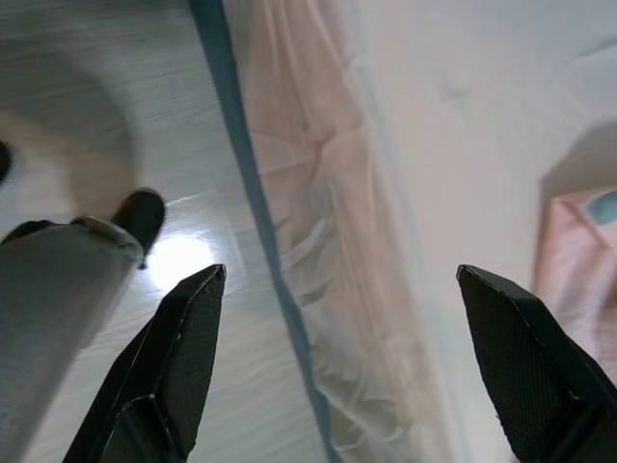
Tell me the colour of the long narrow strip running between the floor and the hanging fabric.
The strip is a dull blue-teal.
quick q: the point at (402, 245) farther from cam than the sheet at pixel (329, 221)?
No.
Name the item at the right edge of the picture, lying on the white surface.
a pink cloth
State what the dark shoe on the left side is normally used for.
wearing on the foot
